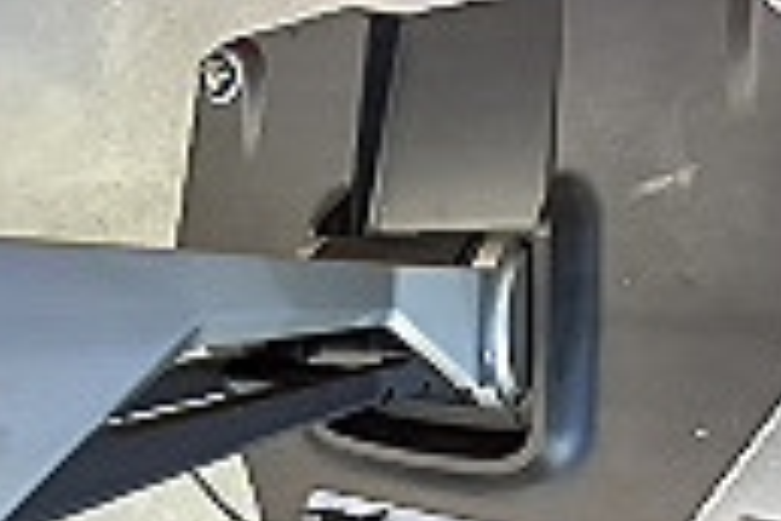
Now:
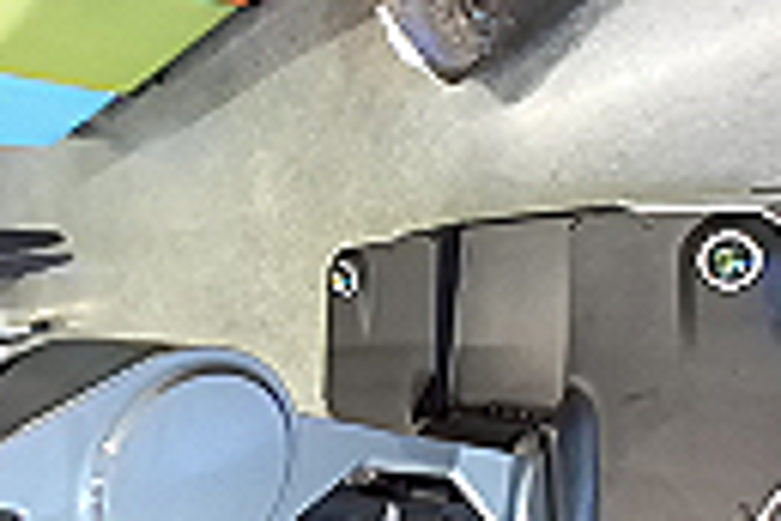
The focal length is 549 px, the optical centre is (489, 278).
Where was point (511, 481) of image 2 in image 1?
[481, 277]
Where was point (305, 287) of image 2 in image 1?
[165, 174]
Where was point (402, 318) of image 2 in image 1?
[307, 121]
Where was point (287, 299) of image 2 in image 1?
[137, 191]
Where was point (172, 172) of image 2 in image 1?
out of view
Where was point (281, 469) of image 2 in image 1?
out of view
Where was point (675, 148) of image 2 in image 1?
out of view
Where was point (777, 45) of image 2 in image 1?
out of view
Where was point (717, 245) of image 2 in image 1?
out of view
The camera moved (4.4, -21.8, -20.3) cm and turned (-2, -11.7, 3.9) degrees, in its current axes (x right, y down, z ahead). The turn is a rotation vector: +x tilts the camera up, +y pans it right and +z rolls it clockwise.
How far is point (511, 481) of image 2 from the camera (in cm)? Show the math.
Same point in image 1: (481, 277)
Lens distortion: small
Corrected for the turn = (481, 277) rotated by (2, 11.7, -3.9) degrees = (594, 254)
Parallax in y = 254 - 481 = -227 px
Pixels from centre = 254 - 278 = -24 px
Depth = (focal length · move down - pixels from centre · move ahead) / parallax = (549 · (-21.8) - (-24) · (-20.3)) / (-227) = (-11968.2 - 487.2) / (-227) = -12455.4 / (-227) = 54.9 cm
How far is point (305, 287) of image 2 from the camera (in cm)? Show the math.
Same point in image 1: (165, 174)
Lens distortion: small
Corrected for the turn = (165, 174) rotated by (2, 11.7, -3.9) degrees = (294, 181)
Parallax in y = 181 - 287 = -106 px
Pixels from centre = 181 - 278 = -97 px
Depth = (focal length · move down - pixels from centre · move ahead) / parallax = (549 · (-21.8) - (-97) · (-20.3)) / (-106) = (-11968.2 - 1969.1) / (-106) = -13937.3 / (-106) = 131.5 cm
